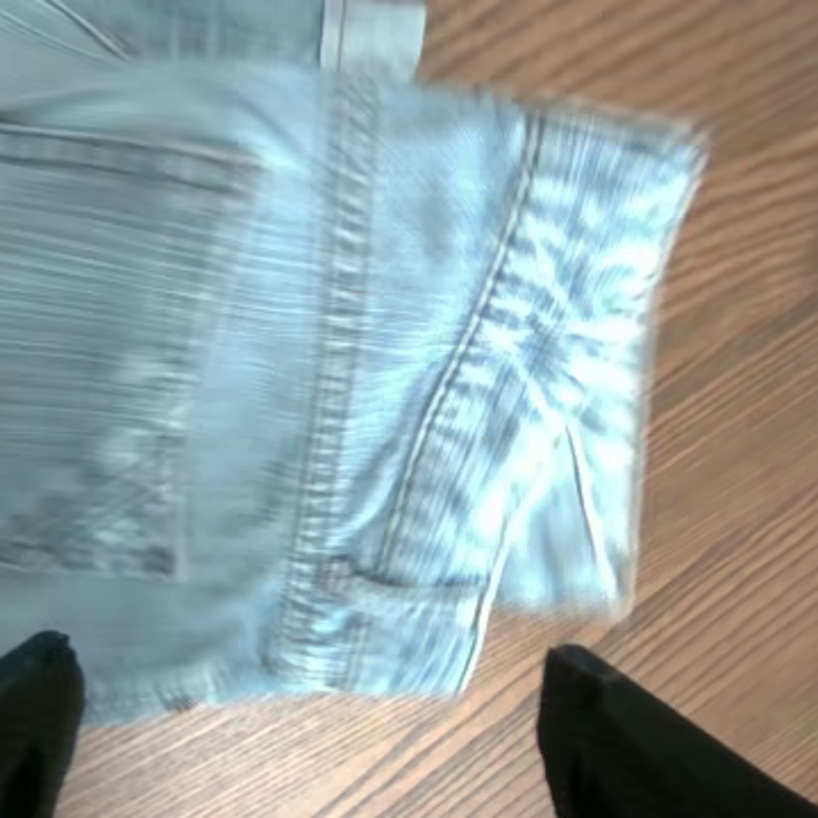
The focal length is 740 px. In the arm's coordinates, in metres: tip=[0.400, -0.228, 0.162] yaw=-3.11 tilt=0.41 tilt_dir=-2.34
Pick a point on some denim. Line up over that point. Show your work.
Denim: pixel (132, 360)
Spot straight below the gripper: (165, 423)
Offset right in the image ≈ -0.010 m
Offset up in the image ≈ 0.022 m
Image right, in the arm's axes = (cos(yaw), sin(yaw)) = (cos(-3.11), sin(-3.11)) = (-1.000, -0.032)
Image up, in the arm's axes = (-sin(yaw), cos(yaw)) = (0.032, -1.000)
Move = offset right · image right + offset up · image up = -0.010 · (-1.000, -0.032) + 0.022 · (0.032, -1.000) = (0.011, -0.022) m
Goal = tip + move = (0.400, -0.228) + (0.011, -0.022) = (0.411, -0.250) m
Distance to move = √(0.011² + (-0.022)²) = 0.025 m
Lined up before moving (within 0.02 m)? 0.025 ≥ 0.02, so no
